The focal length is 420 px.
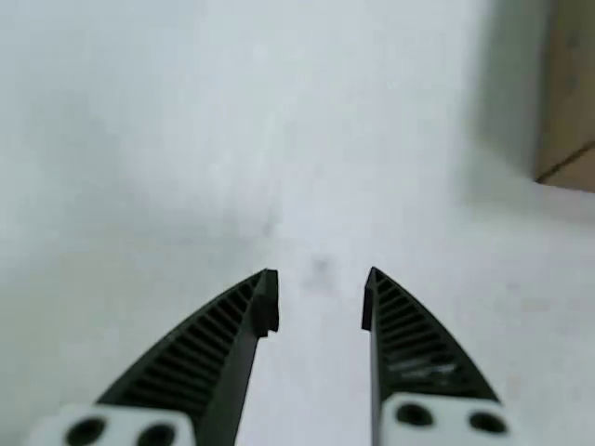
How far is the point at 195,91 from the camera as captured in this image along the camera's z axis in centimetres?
21.4

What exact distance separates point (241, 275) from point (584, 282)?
152mm

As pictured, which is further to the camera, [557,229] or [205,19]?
[205,19]

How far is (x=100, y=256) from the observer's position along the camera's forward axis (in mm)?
194

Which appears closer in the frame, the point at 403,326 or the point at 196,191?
the point at 403,326

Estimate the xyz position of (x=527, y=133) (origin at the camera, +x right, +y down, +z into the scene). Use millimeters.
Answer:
(112, -43, 205)

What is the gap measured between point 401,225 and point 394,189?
1.8cm

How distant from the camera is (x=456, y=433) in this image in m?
0.068

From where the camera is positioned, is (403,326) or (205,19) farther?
(205,19)

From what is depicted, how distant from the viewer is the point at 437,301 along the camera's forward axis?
18.5 cm

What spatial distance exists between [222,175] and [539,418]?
173 mm

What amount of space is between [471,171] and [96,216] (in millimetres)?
179

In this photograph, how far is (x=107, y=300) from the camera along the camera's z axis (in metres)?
0.189

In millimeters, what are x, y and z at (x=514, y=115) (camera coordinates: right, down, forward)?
(107, -52, 208)

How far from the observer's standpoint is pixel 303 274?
190mm

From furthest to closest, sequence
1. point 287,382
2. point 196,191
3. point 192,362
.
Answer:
point 196,191 > point 287,382 > point 192,362

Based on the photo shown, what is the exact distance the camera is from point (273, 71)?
0.216 meters

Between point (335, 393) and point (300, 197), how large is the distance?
8.8 centimetres

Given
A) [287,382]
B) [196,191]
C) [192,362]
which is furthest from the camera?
[196,191]

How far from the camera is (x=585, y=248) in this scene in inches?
7.47

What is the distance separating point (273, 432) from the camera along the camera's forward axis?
174mm

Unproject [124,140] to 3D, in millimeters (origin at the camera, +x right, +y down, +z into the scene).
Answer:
(-85, -40, 208)

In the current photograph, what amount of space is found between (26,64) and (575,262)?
28.6 centimetres
